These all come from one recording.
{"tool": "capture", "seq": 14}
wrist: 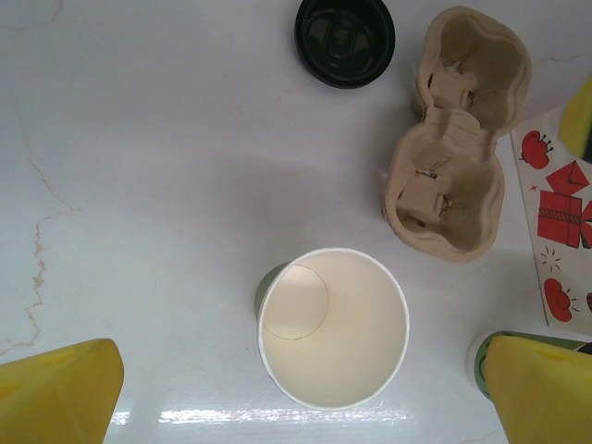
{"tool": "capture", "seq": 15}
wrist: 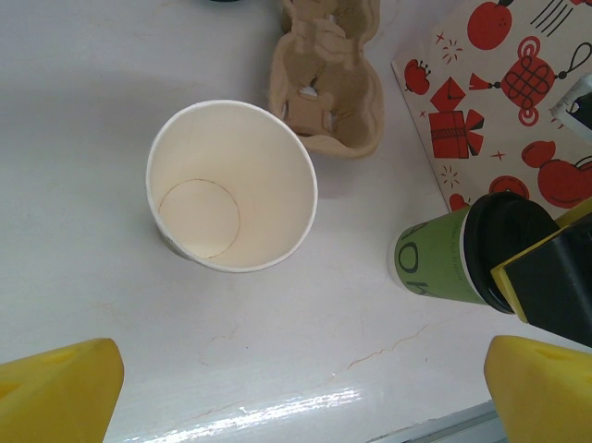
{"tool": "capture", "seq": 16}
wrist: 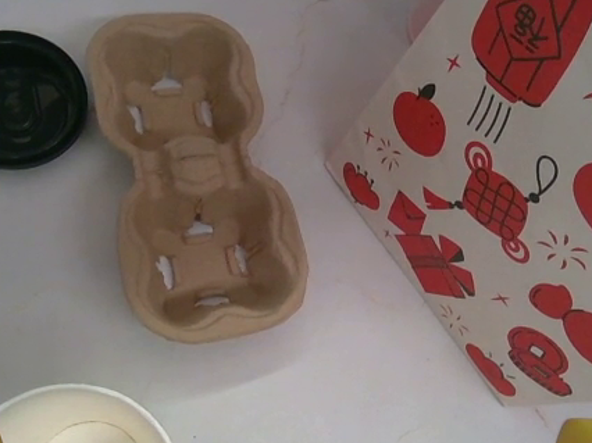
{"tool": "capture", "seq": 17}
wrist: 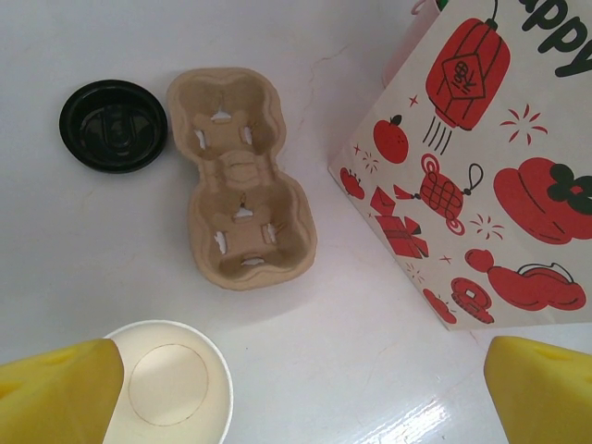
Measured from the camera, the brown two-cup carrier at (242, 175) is 319mm away.
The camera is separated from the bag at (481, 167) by 231mm.
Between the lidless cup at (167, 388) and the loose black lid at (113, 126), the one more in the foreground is the lidless cup.
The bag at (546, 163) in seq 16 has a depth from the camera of 240mm.
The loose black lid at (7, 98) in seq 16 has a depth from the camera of 344mm.
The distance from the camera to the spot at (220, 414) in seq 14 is 281mm.
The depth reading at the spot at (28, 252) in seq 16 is 322mm.
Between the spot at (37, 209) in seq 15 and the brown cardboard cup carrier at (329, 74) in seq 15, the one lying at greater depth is the brown cardboard cup carrier at (329, 74) in seq 15.
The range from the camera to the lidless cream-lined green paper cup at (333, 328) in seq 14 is 284mm.
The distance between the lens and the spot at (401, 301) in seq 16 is 376mm.
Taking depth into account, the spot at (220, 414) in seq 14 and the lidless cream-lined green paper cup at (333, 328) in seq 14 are 110mm apart.
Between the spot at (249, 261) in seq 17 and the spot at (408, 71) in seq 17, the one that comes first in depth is the spot at (408, 71) in seq 17.
